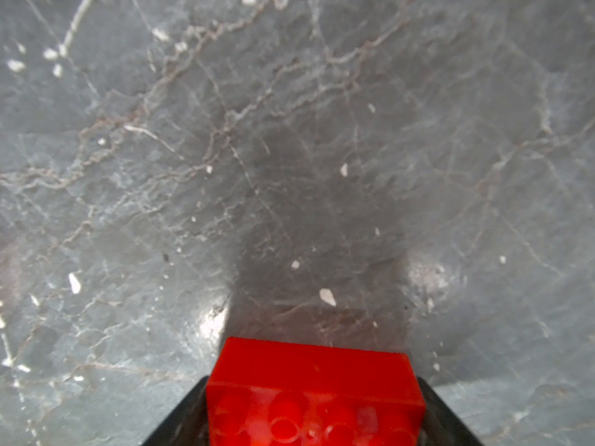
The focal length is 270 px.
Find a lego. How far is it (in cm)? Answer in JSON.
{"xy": [320, 409], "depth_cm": 7.9}
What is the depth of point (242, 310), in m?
0.092
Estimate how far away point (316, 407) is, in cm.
7.9
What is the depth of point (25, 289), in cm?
9.3
